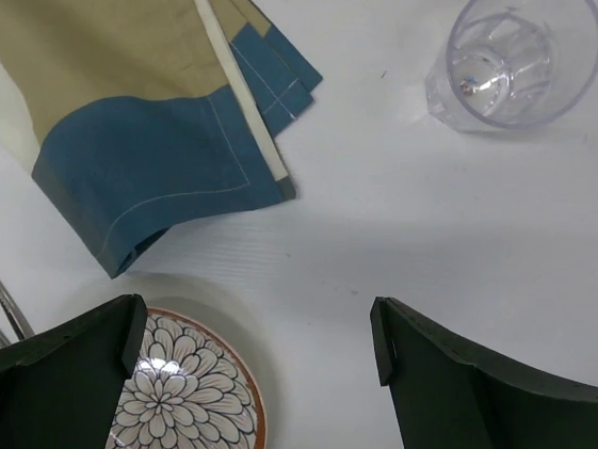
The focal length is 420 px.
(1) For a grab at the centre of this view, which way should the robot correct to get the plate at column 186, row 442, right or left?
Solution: Left.
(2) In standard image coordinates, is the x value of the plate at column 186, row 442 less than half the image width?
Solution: Yes.
